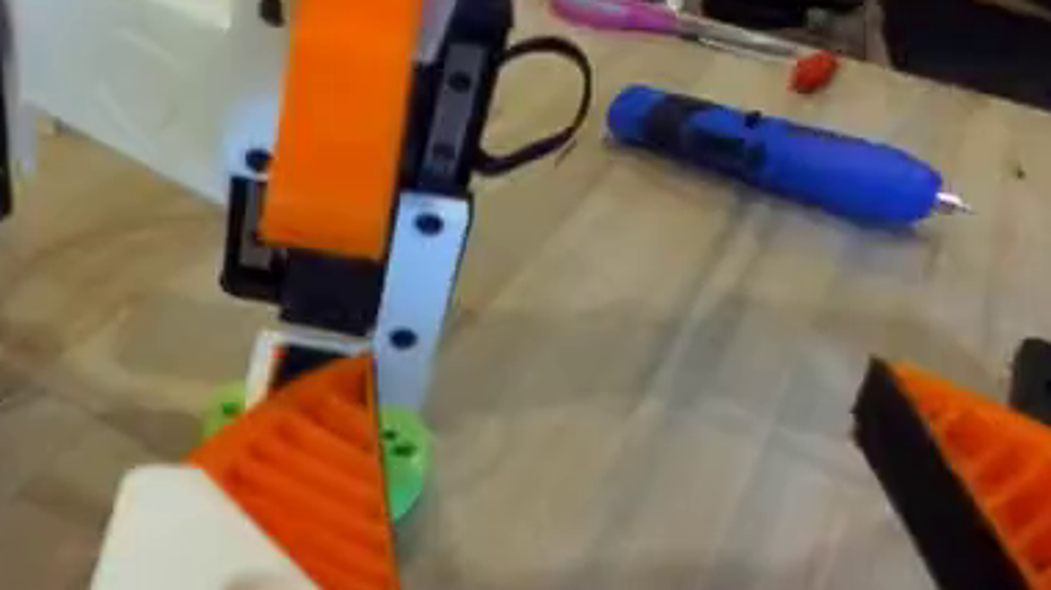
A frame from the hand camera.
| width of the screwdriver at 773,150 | 46 millimeters |
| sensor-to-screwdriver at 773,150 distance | 615 millimeters |
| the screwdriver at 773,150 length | 226 millimeters |
